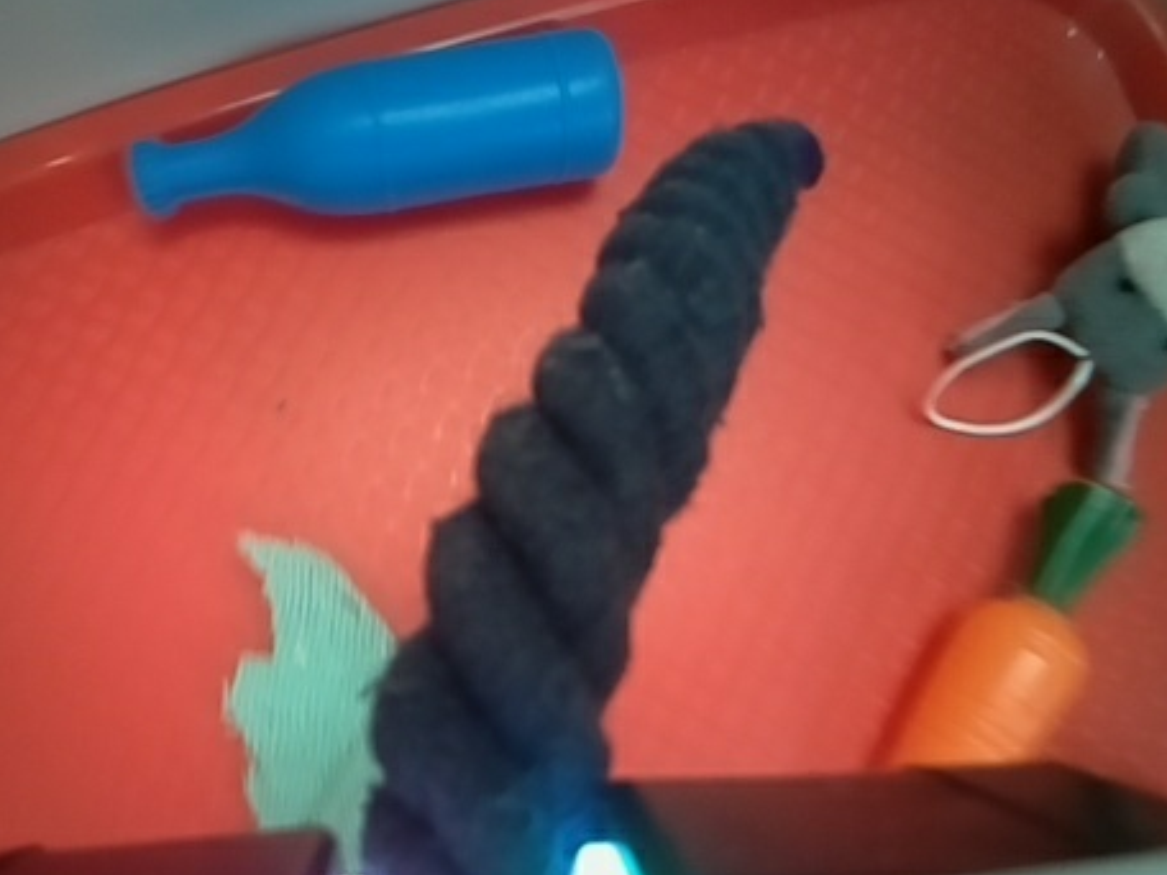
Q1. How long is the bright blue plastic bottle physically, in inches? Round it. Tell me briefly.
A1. Around 4 inches long.

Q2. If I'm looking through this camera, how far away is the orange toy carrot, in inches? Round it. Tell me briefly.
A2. Close to 7 inches.

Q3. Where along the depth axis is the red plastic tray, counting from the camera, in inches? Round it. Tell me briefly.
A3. Its depth is about 8 inches.

